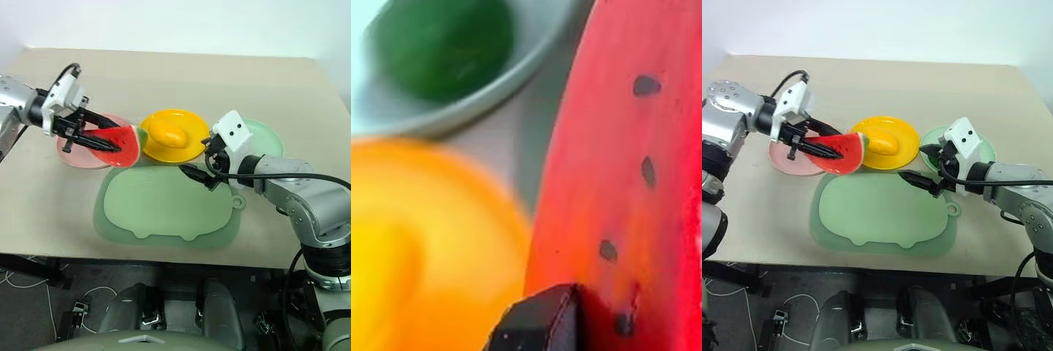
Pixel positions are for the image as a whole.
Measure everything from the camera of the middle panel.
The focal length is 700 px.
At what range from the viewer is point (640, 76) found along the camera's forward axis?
9.6 centimetres

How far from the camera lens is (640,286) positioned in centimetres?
8.2

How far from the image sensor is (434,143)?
319 millimetres

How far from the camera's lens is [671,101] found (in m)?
0.09

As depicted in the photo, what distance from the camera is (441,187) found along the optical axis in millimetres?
290

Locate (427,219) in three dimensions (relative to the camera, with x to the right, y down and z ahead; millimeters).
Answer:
(-39, 18, 285)

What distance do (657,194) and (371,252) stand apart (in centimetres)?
19.9

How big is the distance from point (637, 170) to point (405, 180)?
219mm

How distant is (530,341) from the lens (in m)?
0.08

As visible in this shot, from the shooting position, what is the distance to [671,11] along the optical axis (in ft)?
0.30

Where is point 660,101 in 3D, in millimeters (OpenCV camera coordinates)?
(17, -9, 89)

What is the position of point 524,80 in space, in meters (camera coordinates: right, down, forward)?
(0.000, -0.043, 0.327)

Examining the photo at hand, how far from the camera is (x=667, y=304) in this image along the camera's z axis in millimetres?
75

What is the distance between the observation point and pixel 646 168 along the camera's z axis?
0.09 metres
